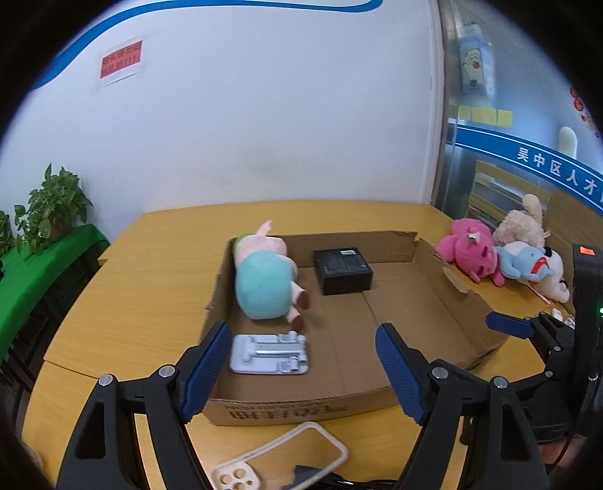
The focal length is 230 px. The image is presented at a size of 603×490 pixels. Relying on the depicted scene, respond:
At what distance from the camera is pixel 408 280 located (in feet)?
1.573

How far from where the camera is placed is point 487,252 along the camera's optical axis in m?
0.445

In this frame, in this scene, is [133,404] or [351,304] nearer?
[133,404]

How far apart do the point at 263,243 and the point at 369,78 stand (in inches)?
32.34

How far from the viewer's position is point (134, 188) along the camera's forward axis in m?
0.768

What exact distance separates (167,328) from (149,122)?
2.651 feet

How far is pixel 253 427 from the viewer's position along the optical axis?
0.227 meters

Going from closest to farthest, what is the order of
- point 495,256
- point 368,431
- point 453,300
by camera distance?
point 368,431, point 453,300, point 495,256

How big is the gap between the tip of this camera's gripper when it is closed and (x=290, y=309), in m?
0.226

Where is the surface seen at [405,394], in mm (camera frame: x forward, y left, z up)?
(71, -39, -50)

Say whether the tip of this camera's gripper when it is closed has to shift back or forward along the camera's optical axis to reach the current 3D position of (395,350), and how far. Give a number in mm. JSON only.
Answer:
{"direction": "back", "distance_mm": 43}

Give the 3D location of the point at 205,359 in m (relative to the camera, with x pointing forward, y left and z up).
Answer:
(0.081, 0.038, -0.039)

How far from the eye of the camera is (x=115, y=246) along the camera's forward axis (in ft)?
1.915

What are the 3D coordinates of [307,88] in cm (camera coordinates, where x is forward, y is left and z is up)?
(69.5, -1.8, 64.1)

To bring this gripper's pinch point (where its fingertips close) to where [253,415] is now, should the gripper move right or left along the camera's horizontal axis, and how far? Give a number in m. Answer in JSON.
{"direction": "left", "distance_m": 0.051}

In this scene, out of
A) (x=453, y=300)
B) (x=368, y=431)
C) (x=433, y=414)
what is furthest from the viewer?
(x=453, y=300)

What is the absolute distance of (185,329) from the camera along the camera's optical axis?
35.0 cm

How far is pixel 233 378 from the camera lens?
0.278 meters

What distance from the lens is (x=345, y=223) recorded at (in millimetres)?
743

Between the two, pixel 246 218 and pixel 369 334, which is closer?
pixel 369 334

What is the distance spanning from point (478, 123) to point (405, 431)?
3.608 feet

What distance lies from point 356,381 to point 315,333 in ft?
0.341

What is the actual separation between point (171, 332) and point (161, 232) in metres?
0.459

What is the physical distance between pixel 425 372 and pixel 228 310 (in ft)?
1.156

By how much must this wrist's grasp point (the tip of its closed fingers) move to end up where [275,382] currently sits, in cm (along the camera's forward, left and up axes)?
(14.8, 3.6, -12.7)

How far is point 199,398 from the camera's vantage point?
0.069 m

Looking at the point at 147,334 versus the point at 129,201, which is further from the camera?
the point at 129,201
